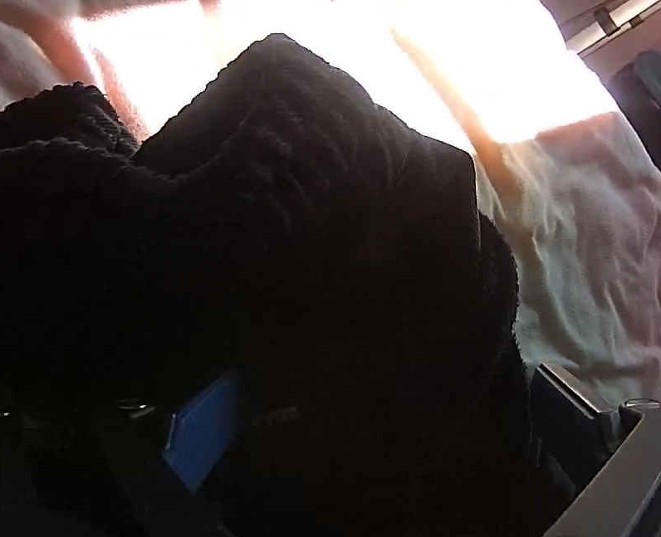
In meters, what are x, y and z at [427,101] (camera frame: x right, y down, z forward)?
(0.059, -0.102, 0.369)

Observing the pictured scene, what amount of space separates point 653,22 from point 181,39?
1.34m

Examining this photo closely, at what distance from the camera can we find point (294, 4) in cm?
33.3

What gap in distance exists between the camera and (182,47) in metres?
0.28

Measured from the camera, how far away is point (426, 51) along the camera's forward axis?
0.38 metres

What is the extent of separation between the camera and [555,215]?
0.42 m

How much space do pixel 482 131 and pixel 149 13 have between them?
0.731ft

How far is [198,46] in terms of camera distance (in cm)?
28.5

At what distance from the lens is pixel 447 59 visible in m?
0.39

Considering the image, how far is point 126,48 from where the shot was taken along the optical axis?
0.26m

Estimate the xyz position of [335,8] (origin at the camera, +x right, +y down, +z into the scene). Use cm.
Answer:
(0.1, -15.5, 35.1)

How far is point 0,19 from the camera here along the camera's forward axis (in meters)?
0.23

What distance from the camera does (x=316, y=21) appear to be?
338 mm

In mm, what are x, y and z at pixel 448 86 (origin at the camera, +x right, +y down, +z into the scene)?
(76, -117, 385)
